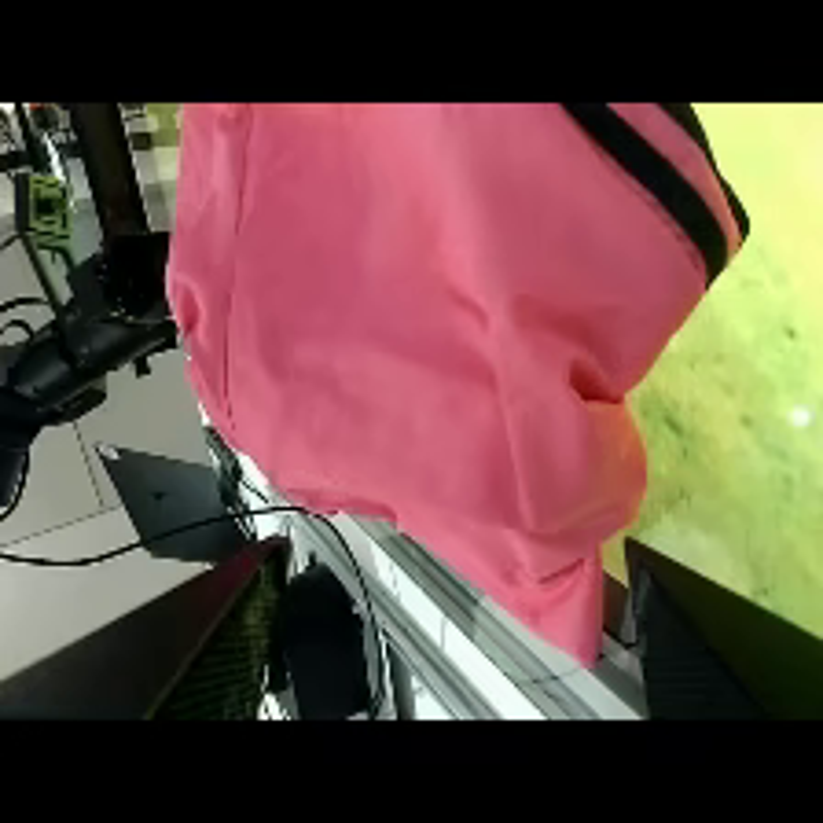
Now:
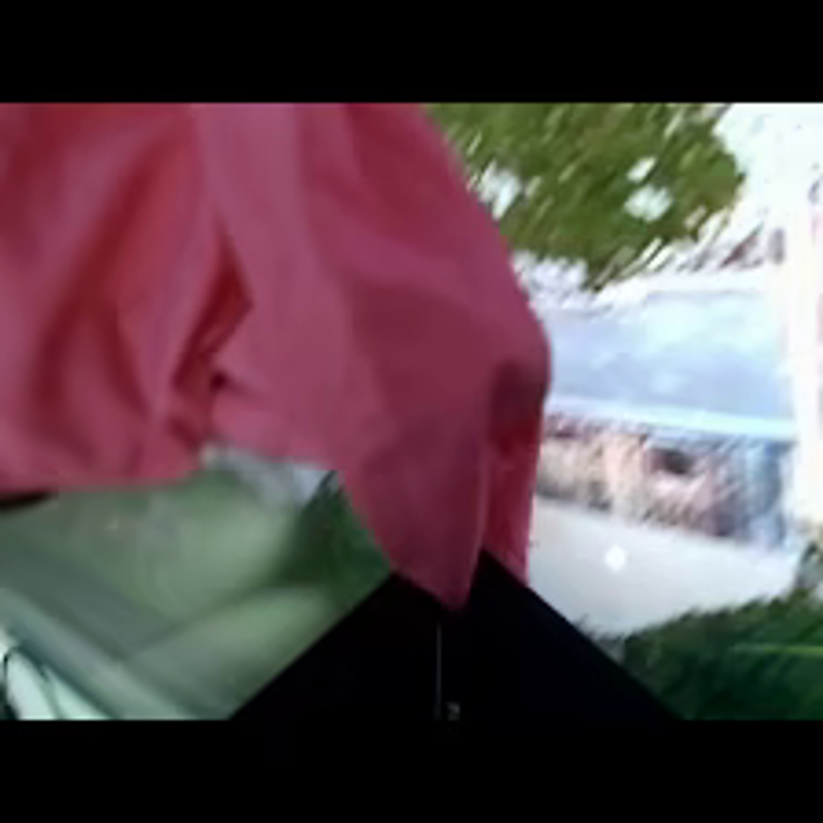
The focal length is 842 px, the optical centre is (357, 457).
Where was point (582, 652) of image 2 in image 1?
on the gripper
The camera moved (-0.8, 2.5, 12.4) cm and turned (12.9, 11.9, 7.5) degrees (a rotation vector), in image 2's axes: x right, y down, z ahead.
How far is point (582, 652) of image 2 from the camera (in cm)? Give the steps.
Match in image 1: it moves with the camera, so can't triangulate
Depth by eye ≈ 11.5 cm
